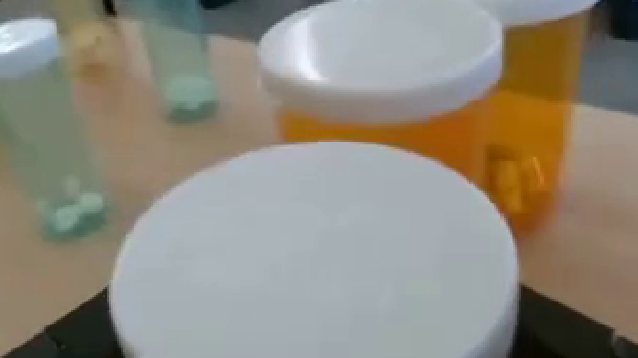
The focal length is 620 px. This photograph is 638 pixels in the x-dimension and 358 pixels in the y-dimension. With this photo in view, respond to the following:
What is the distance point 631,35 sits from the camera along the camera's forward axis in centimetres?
252.3

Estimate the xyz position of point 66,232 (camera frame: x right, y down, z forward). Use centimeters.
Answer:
(-7.8, 1.6, 18.4)

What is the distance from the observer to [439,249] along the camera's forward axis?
3.14 inches

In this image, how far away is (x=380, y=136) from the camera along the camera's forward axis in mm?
111

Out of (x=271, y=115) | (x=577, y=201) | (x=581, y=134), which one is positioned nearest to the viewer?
(x=577, y=201)

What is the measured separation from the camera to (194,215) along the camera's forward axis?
0.09 metres

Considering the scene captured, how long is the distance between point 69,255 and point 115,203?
0.03 metres

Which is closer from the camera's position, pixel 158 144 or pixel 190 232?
pixel 190 232

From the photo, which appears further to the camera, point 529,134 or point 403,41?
point 529,134

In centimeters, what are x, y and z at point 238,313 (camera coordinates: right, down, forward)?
(-1.0, 1.6, 7.2)

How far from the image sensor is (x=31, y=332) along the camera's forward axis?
0.15m

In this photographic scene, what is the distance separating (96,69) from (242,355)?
0.25 metres

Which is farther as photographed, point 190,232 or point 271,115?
point 271,115

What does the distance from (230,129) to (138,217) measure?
55mm

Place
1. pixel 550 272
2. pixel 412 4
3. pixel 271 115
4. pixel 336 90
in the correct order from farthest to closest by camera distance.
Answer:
1. pixel 271 115
2. pixel 550 272
3. pixel 412 4
4. pixel 336 90

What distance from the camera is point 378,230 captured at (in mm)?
82

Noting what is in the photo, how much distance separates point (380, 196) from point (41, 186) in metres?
0.13

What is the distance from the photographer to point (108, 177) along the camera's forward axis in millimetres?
212

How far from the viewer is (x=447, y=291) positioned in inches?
2.95

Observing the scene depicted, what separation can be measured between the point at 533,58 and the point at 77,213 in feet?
0.44

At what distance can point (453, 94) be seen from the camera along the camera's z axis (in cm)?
11.1

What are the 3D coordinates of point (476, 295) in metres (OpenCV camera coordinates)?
(0.018, 0.014, 0.074)

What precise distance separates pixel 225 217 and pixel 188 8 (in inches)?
6.26
